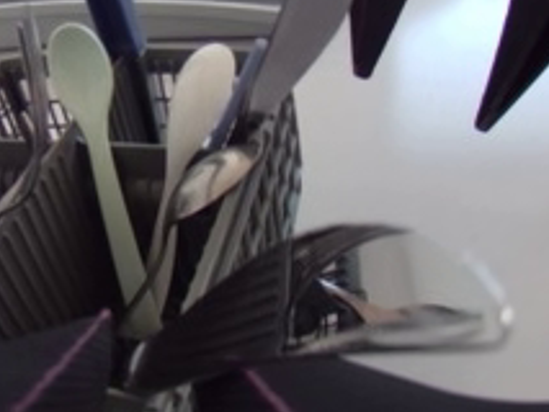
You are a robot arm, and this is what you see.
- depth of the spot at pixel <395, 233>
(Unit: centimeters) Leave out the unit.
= 30.8
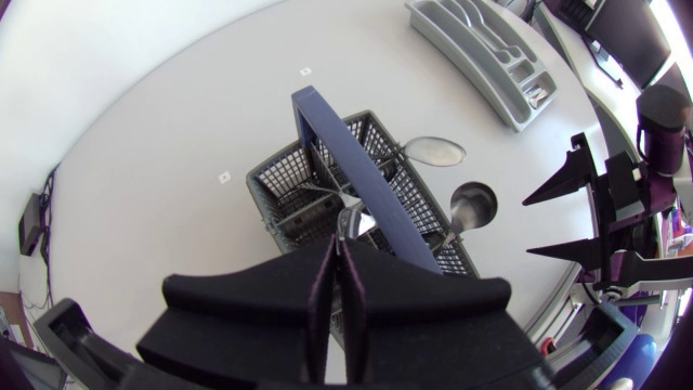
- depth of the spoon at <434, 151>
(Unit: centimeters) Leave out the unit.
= 18.6
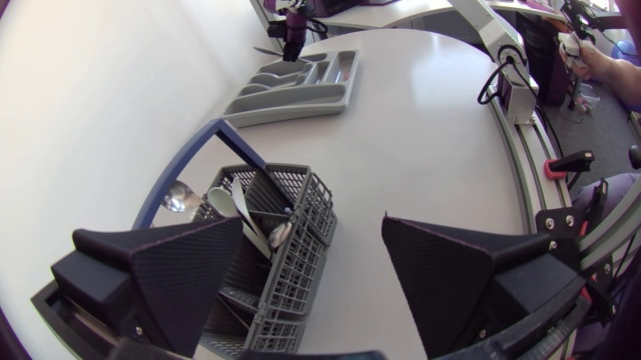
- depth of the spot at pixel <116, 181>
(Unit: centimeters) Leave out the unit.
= 49.0
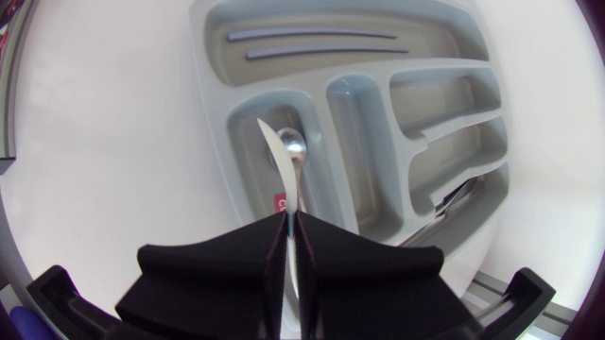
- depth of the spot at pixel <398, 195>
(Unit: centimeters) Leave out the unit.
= 15.1
